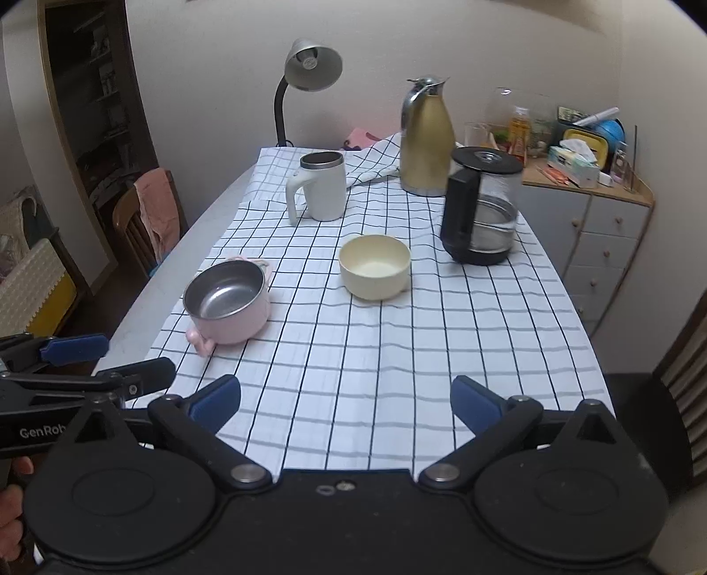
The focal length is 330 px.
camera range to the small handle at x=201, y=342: 0.39 metres
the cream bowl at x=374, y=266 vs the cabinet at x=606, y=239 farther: the cabinet
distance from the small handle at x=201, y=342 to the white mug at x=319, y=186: 0.38 metres
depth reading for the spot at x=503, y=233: 0.50 metres
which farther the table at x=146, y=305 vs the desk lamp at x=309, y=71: the desk lamp
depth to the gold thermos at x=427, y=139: 0.66 metres
